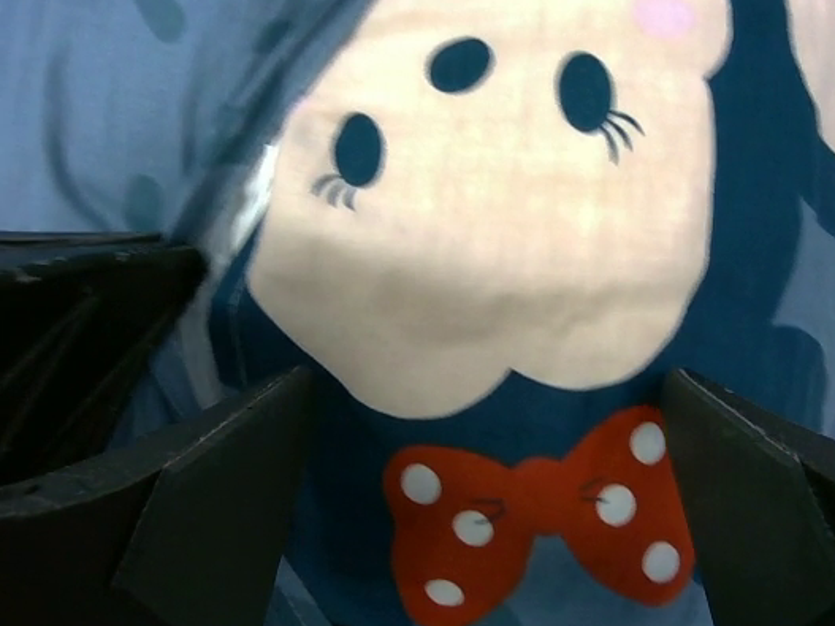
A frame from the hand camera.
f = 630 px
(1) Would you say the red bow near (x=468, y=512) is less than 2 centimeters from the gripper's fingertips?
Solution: no
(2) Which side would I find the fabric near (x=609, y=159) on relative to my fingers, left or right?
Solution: right
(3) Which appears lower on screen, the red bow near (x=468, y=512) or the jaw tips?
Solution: the red bow near (x=468, y=512)
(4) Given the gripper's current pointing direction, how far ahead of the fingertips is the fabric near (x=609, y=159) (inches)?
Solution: 1.6 inches
